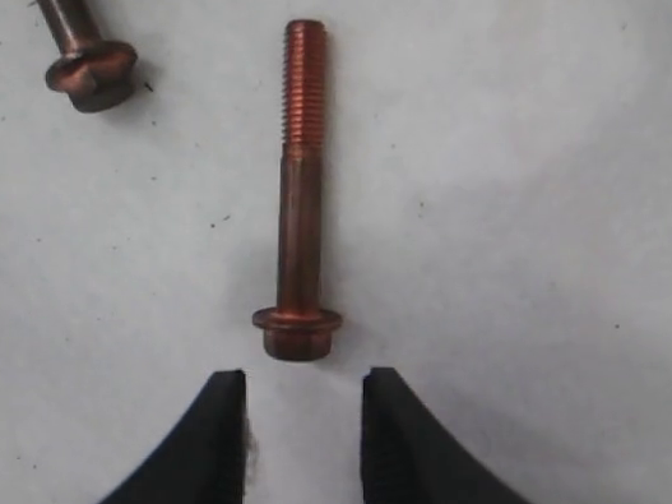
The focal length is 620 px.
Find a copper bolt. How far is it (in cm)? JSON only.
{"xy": [299, 328], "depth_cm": 13.3}
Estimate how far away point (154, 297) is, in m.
0.153
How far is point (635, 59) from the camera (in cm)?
13.1
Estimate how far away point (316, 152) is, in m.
0.136
